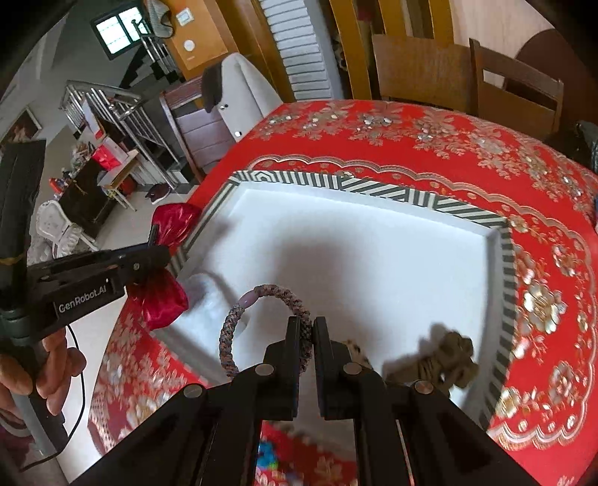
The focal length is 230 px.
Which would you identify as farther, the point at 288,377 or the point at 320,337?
the point at 320,337

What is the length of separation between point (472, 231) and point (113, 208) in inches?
139.67

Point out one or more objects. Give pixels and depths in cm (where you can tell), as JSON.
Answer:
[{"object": "braided bracelet", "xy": [261, 314]}, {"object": "red tablecloth", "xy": [467, 149], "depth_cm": 25.1}, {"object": "striped tray", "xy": [373, 186], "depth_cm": 21.0}, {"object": "brown bow", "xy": [444, 359], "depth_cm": 12.7}]

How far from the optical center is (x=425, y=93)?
0.55 m

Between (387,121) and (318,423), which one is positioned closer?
(318,423)

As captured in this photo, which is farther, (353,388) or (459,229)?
(459,229)

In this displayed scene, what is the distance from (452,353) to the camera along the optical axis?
12.7 centimetres

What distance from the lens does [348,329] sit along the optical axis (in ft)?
0.59

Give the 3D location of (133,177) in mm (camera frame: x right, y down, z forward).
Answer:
(-2107, -1108, 2177)

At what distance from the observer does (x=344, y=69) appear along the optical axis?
751 millimetres

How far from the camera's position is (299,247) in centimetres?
23.3

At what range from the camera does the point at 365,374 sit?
0.235ft

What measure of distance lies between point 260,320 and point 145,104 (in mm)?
2147

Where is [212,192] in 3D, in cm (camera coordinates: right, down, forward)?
(-14.1, -11.6, 33.5)

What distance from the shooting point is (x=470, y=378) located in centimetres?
11.6

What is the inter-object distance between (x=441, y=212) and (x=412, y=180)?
0.07 m

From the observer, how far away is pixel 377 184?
205 millimetres

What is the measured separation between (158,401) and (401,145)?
45.9 centimetres
